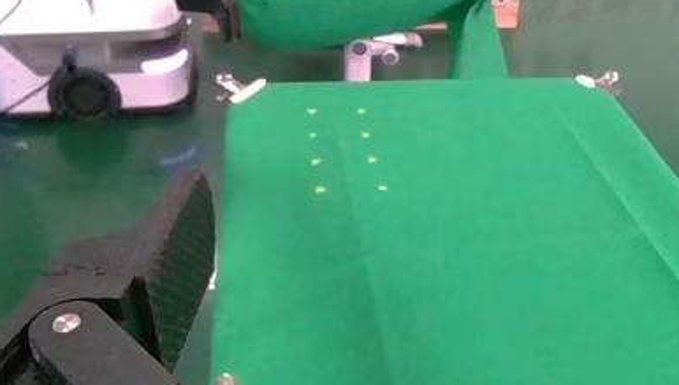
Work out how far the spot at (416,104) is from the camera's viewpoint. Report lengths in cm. The camera is 101.9 centimeters from the spot at (416,104).
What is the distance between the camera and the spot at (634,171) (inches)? I'd say 34.5 inches.
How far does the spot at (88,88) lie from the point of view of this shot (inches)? 70.3 inches, roughly.
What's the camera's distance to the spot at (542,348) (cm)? 67.7 centimeters.
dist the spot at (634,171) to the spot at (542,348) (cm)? Roughly 30.6 centimeters.
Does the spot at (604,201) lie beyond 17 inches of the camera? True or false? true
